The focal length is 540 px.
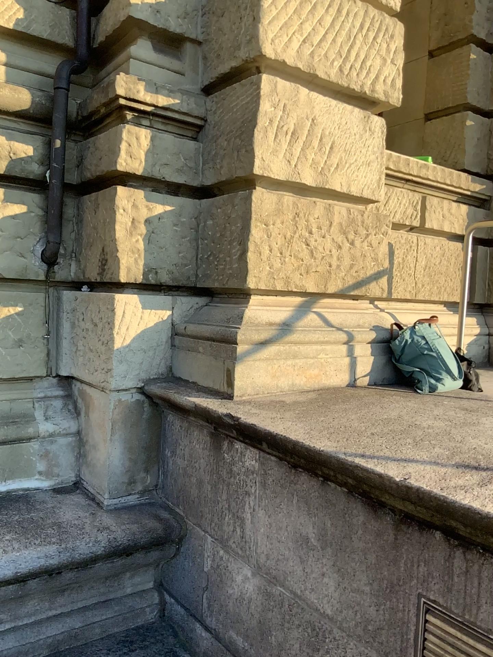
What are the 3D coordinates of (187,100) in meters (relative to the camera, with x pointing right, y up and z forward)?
(-0.29, 1.12, 2.75)

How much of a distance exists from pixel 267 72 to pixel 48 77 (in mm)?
1207

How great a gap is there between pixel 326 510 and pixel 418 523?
14.4 inches

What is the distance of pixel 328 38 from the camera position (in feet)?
8.48

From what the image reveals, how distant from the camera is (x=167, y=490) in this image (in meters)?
2.73

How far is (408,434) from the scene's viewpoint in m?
1.78

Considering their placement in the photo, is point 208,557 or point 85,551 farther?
point 208,557

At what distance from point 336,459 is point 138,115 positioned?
74.1 inches

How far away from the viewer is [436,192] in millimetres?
3936

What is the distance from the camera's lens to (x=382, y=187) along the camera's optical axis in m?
3.01

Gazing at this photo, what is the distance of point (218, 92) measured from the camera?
2703 millimetres

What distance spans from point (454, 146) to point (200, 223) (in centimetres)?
264

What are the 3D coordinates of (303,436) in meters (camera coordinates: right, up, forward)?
(0.19, -0.37, 1.76)

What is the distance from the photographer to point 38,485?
2.74m

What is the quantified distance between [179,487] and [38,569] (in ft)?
2.35

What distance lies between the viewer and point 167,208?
268 centimetres

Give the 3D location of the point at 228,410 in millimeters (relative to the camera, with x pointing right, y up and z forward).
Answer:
(-66, -348, 2121)

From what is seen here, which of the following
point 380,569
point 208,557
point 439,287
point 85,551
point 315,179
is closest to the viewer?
point 380,569

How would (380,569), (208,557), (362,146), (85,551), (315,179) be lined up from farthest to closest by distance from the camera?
(362,146)
(315,179)
(208,557)
(85,551)
(380,569)

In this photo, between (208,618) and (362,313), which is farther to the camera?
(362,313)

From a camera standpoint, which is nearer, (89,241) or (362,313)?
(89,241)

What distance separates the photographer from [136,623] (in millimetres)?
2578

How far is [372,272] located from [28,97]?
201 centimetres
